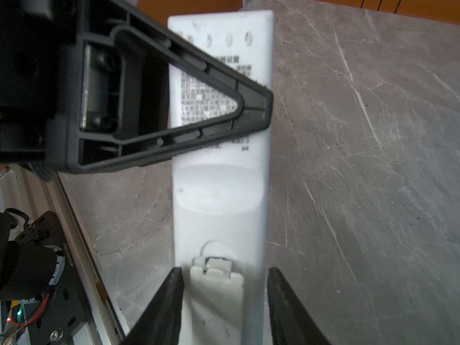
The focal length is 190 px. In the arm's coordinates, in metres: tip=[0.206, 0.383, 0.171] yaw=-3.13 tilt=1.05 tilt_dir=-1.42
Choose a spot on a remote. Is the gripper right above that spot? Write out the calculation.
Remote: at (221, 191)
Where the gripper would land: (225, 277)
Gap right in the picture ≈ 0.003 m
Gap up in the picture ≈ 0.032 m
Picture right, in the arm's axes = (cos(yaw), sin(yaw)) = (cos(-3.13), sin(-3.13)) = (-1.000, -0.012)
Picture up, in the arm's axes = (-sin(yaw), cos(yaw)) = (0.012, -1.000)
Move = gap right · picture right + gap up · picture up = 0.003 · (-1.000, -0.012) + 0.032 · (0.012, -1.000) = (-0.003, -0.032) m
Target = tip + move = (0.206, 0.383) + (-0.003, -0.032) = (0.203, 0.351) m
Length of the move = √((-0.003)² + (-0.032)²) = 0.032 m
Lined up (within 0.02 m)? 0.032 ≥ 0.02, so no
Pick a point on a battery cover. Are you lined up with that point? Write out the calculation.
Battery cover: at (215, 287)
Where the gripper would land: (225, 277)
Gap right in the picture ≈ -0.004 m
Gap up in the picture ≈ -0.004 m
Picture right, in the arm's axes = (cos(yaw), sin(yaw)) = (cos(-3.13), sin(-3.13)) = (-1.000, -0.012)
Picture up, in the arm's axes = (-sin(yaw), cos(yaw)) = (0.012, -1.000)
Move = gap right · picture right + gap up · picture up = -0.004 · (-1.000, -0.012) + (-0.004) · (0.012, -1.000) = (0.004, 0.004) m
Target = tip + move = (0.206, 0.383) + (0.004, 0.004) = (0.210, 0.387) m
Length of the move = √(0.004² + 0.004²) = 0.006 m
Lined up (within 0.02 m)? 0.006 < 0.02, so yes
